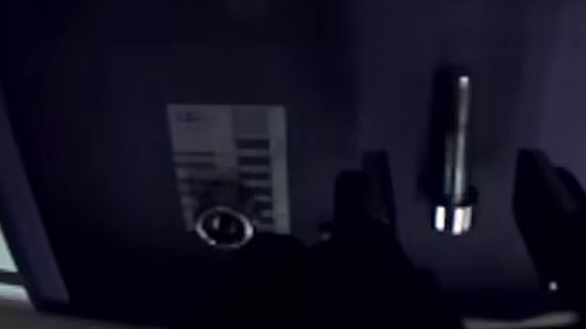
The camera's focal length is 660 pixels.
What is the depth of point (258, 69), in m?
0.184
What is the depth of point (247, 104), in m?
0.190
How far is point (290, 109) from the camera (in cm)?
19.1
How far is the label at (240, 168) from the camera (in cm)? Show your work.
True size ≈ 3.5 cm
Edge pixels: (176, 168), (285, 168)
Size in pixels = 285 - 176 = 109 px
Depth = focal length · true size / size in pixels = 660 · 3.5 / 109 = 21.2 cm
